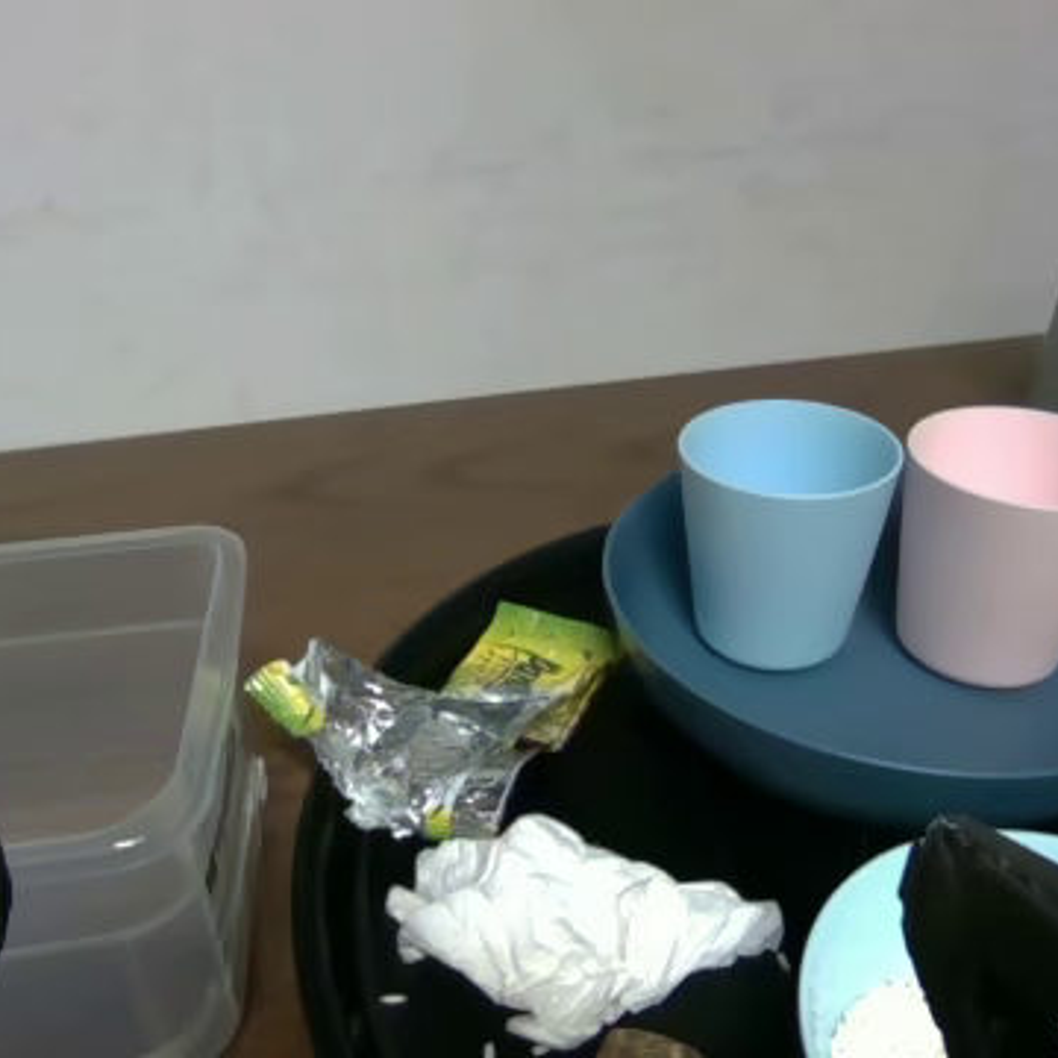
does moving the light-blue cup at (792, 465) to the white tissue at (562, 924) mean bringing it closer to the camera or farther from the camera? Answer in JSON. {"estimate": "closer"}
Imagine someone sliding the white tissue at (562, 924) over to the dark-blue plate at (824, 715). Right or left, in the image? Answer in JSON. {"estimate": "right"}
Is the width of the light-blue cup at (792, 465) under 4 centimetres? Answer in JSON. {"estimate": false}
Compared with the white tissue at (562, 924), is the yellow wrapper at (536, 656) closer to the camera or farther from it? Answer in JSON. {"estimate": "farther"}
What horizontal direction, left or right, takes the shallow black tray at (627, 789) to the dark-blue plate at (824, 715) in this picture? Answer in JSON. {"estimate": "right"}
